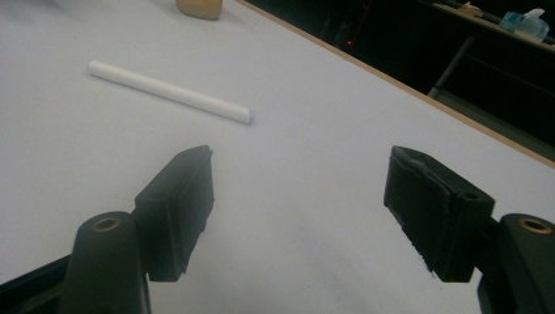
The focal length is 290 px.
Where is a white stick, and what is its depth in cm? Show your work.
Position in the image: (109, 72)
Endpoints: (88, 66), (252, 117)
Span in the image = sqrt((252 - 88)^2 + (117 - 66)^2) = 172 px
Real span ≈ 14.4 cm
Depth = focal length * real span / span in the image = 290 * 14.4 / 172 = 24.3 cm
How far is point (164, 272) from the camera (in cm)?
6.9
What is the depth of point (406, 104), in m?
0.385
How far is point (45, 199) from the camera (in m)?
0.146
